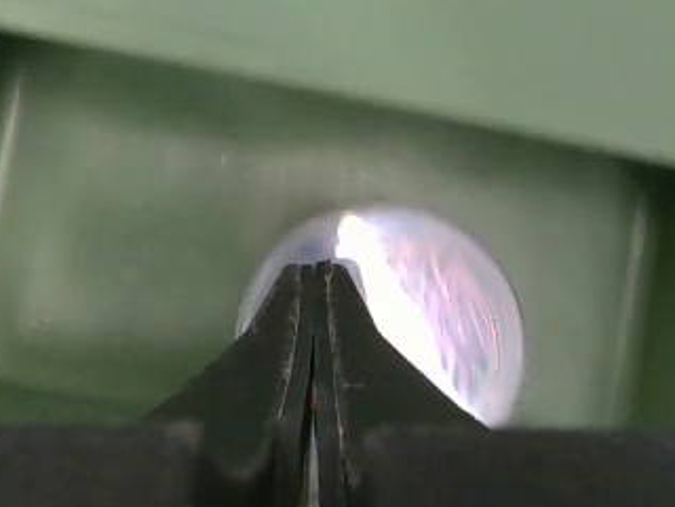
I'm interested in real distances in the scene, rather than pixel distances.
Input: Measure how far the point at (290, 55) and the point at (298, 415) are from each other. Reply in plain English.
Output: Taking depth into account, the point at (290, 55) and the point at (298, 415) are 3.4 inches apart.
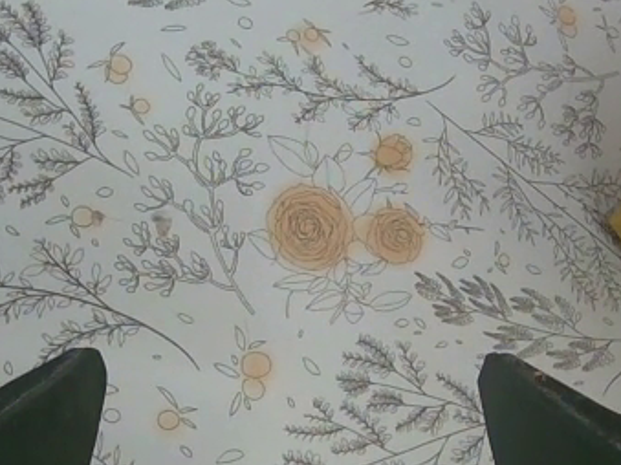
Input: Measure how far the point at (407, 173) and the point at (270, 363) are from each other. Reply in plain English.
Output: Taking depth into account, the point at (407, 173) and the point at (270, 363) are 4.4 inches apart.
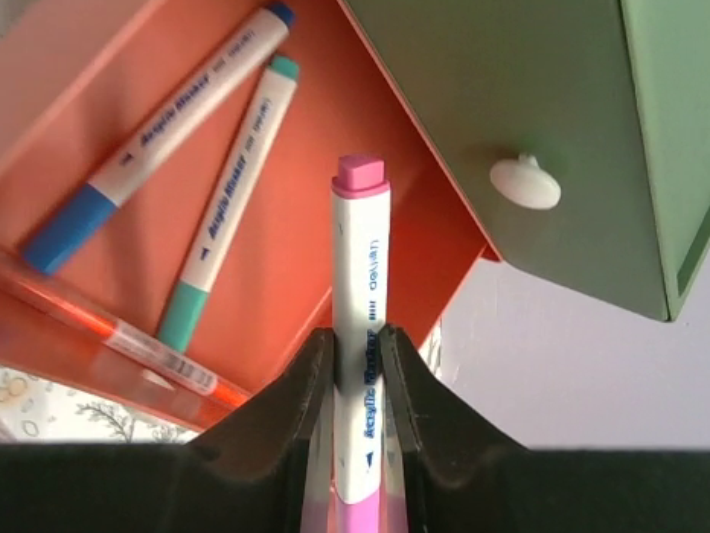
Input: Measure how far the point at (502, 338) and the point at (209, 433) are from each other. Reply in plain English.
Output: Taking depth into account, the point at (502, 338) and the point at (209, 433) are 19.5 inches apart.
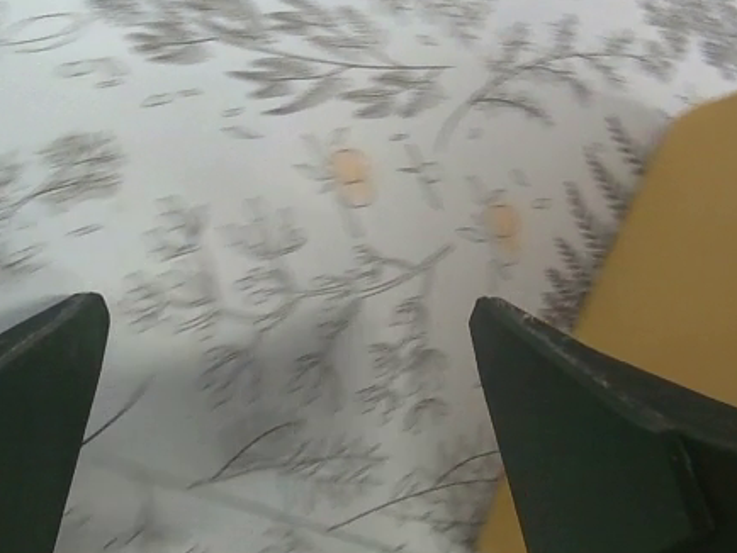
Input: Measure how far the point at (669, 485) and the point at (143, 224) are from each other. Reply in plain English.
Output: Taking depth into account, the point at (669, 485) and the point at (143, 224) are 4.9 inches apart.
